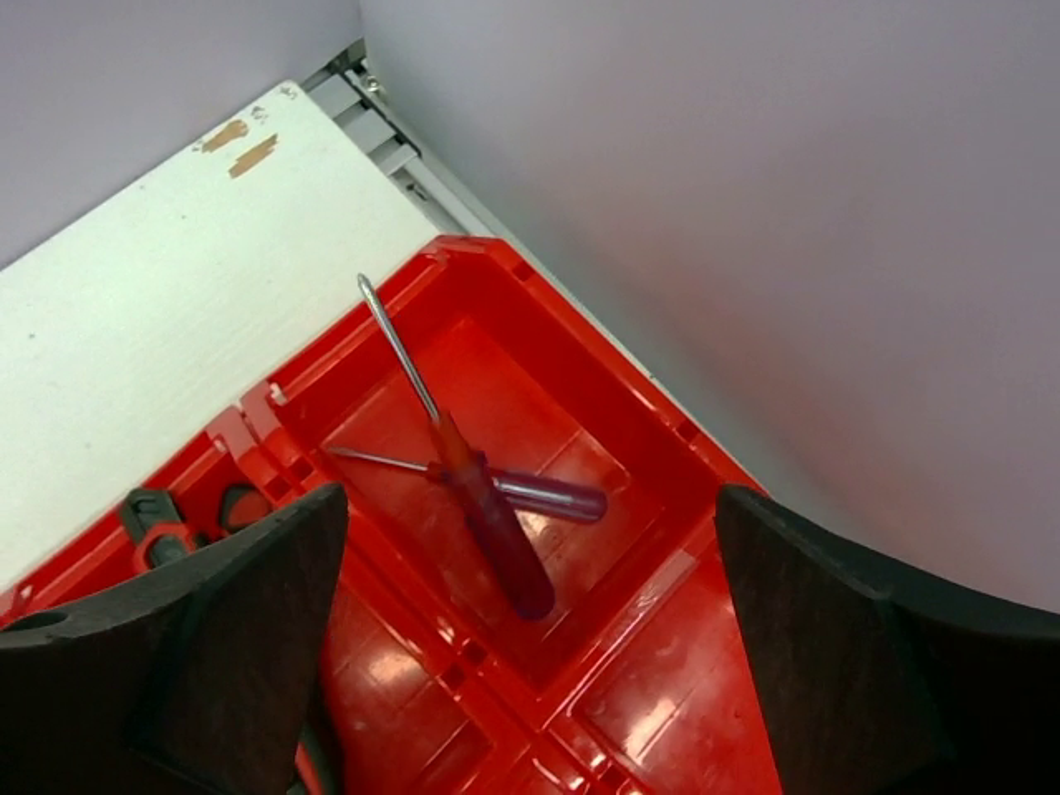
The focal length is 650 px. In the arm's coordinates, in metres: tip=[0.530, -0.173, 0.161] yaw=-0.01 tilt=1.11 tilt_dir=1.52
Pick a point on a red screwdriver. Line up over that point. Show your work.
Red screwdriver: at (484, 514)
Spot straight below the gripper: (502, 542)
Error right in the picture ~ -0.008 m
Error up in the picture ~ 0.012 m
Picture right, in the arm's axes = (cos(yaw), sin(yaw)) = (cos(-0.01), sin(-0.01)) = (1.000, -0.010)
Picture up, in the arm's axes = (-sin(yaw), cos(yaw)) = (0.010, 1.000)
Move = error right * picture right + error up * picture up = -0.008 * (1.000, -0.010) + 0.012 * (0.010, 1.000) = (-0.008, 0.012) m
Goal = tip + move = (0.530, -0.173) + (-0.008, 0.012) = (0.522, -0.161) m
Length of the move = sqrt((-0.008)**2 + 0.012**2) = 0.014 m
Already lined up (within 0.02 m)? 0.014 < 0.02, so yes
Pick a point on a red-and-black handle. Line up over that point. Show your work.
Red-and-black handle: at (158, 534)
Spot straight below the gripper: (502, 542)
Error right in the picture ~ -0.133 m
Error up in the picture ~ 0.001 m
Picture right, in the arm's axes = (cos(yaw), sin(yaw)) = (cos(-0.01), sin(-0.01)) = (1.000, -0.010)
Picture up, in the arm's axes = (-sin(yaw), cos(yaw)) = (0.010, 1.000)
Move = error right * picture right + error up * picture up = -0.133 * (1.000, -0.010) + 0.001 * (0.010, 1.000) = (-0.133, 0.002) m
Goal = tip + move = (0.530, -0.173) + (-0.133, 0.002) = (0.397, -0.171) m
Length of the move = sqrt((-0.133)**2 + 0.002**2) = 0.133 m
Already lined up (within 0.02 m)? 0.133 >= 0.02, so no
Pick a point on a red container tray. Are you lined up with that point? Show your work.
Red container tray: at (696, 663)
Spot straight below the gripper: (502, 542)
Error right in the picture ~ 0.092 m
Error up in the picture ~ -0.054 m
Picture right, in the arm's axes = (cos(yaw), sin(yaw)) = (cos(-0.01), sin(-0.01)) = (1.000, -0.010)
Picture up, in the arm's axes = (-sin(yaw), cos(yaw)) = (0.010, 1.000)
Move = error right * picture right + error up * picture up = 0.092 * (1.000, -0.010) + (-0.054) * (0.010, 1.000) = (0.091, -0.055) m
Goal = tip + move = (0.530, -0.173) + (0.091, -0.055) = (0.621, -0.228) m
Length of the move = sqrt(0.091**2 + (-0.055)**2) = 0.106 m
Lined up (within 0.02 m)? 0.106 >= 0.02, so no
